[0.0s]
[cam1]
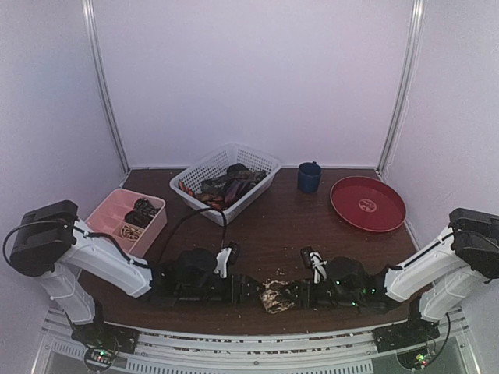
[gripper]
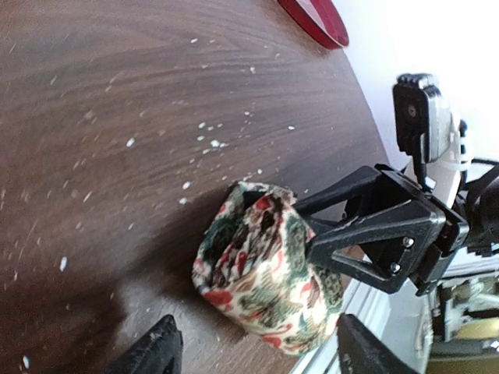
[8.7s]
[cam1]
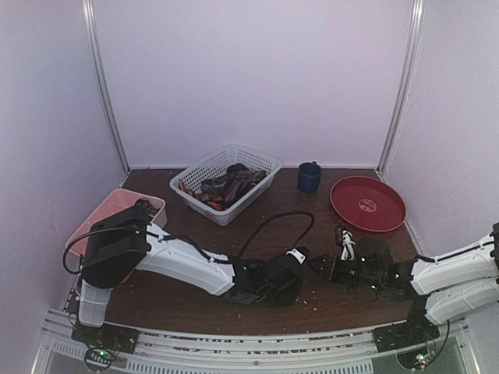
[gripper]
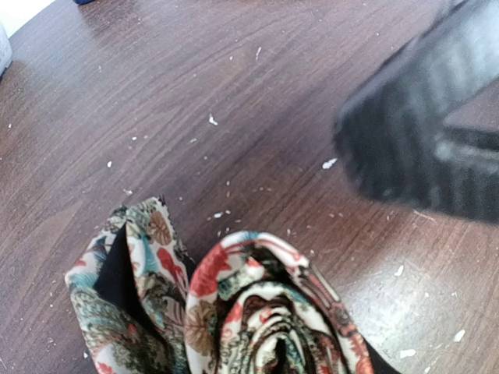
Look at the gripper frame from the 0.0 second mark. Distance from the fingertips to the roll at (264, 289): 0.022 m.
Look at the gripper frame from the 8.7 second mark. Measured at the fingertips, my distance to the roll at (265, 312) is 0.024 m.
